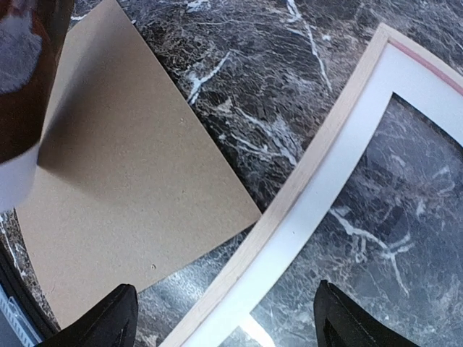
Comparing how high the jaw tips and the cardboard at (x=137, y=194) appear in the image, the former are lower.
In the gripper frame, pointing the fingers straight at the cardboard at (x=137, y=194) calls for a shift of 8.4cm left and 2.8cm down.
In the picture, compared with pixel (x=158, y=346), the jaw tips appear higher.
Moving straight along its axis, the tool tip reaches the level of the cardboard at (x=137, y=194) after 13.3cm.
